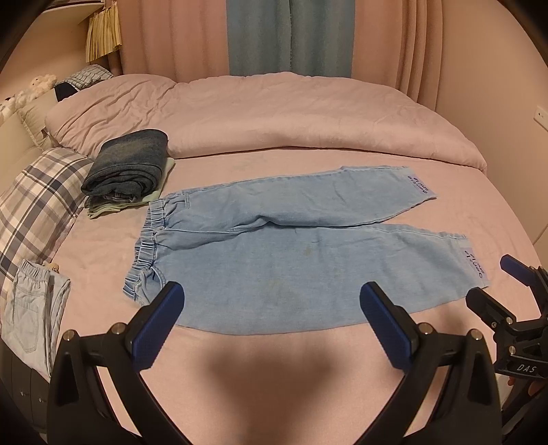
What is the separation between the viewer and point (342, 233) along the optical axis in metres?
0.348

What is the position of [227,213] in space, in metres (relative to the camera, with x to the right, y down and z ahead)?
(-0.082, -0.020, 0.365)

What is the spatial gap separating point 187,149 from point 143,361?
56.0 centimetres

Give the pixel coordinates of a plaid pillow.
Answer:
(38, 202)

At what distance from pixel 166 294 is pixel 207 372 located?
188 millimetres

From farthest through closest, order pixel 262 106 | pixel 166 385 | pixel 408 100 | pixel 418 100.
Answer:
pixel 418 100 → pixel 408 100 → pixel 262 106 → pixel 166 385

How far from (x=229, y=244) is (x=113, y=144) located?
1.419ft

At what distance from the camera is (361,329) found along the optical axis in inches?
9.47

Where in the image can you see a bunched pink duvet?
(274, 116)

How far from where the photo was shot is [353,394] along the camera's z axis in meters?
0.181

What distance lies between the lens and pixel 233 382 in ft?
0.656

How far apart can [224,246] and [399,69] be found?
1502 millimetres

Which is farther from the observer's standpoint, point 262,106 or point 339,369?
point 262,106

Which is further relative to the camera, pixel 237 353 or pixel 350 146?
pixel 350 146

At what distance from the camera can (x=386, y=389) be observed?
177 mm

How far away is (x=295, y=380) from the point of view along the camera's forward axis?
201 millimetres

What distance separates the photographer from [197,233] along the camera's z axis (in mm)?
332

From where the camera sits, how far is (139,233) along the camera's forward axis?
1.185 feet

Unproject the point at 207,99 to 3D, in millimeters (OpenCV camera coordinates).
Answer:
(-281, -534, 752)
